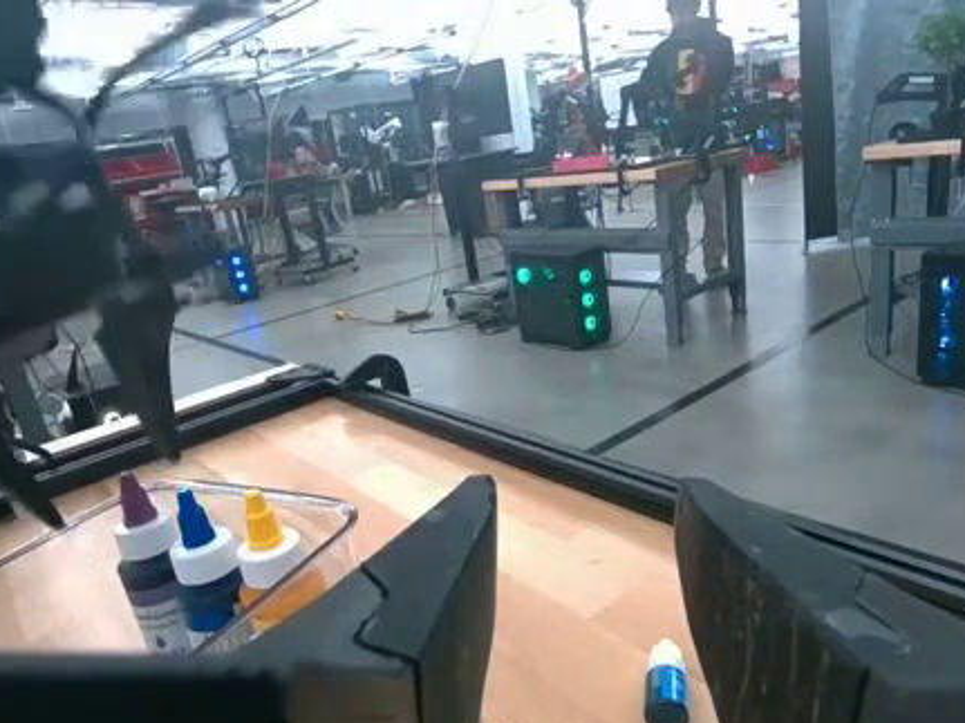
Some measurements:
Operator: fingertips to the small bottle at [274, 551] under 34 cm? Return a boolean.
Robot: true
